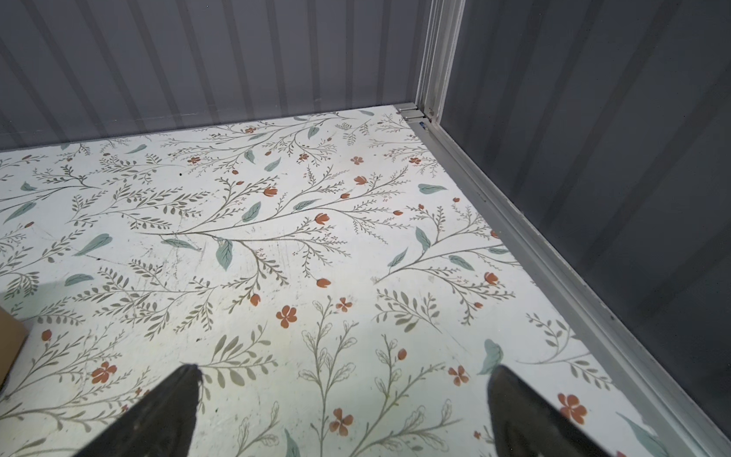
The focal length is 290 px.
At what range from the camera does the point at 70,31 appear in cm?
33.4

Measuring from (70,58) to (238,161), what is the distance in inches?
10.44

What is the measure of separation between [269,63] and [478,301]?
0.42 meters

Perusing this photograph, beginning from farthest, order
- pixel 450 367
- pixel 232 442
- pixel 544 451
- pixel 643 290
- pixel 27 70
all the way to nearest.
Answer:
pixel 27 70, pixel 643 290, pixel 450 367, pixel 232 442, pixel 544 451

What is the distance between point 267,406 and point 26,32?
0.51 meters

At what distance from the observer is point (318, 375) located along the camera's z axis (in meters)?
0.20

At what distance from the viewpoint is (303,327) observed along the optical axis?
0.23 metres

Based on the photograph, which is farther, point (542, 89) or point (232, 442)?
point (542, 89)

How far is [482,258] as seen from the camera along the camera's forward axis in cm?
27.8

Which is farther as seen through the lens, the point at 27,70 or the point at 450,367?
the point at 27,70

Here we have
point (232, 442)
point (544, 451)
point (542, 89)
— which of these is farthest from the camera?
point (542, 89)

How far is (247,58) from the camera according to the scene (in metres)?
0.41

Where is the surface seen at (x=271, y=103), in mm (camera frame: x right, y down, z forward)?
(-157, -197, 469)

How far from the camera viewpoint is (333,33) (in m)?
0.43

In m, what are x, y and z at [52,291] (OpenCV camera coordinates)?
(-0.266, 0.051, 0.231)

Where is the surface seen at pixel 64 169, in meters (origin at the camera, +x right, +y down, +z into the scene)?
(-0.381, -0.070, 0.338)

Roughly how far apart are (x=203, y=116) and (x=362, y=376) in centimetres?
44.6

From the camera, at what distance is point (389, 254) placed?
0.28 metres

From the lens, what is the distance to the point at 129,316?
222 millimetres

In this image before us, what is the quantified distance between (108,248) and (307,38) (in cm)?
36.3

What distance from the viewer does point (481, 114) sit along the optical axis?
0.42m

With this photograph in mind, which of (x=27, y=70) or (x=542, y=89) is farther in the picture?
(x=27, y=70)

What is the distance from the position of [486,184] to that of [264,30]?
37.2cm
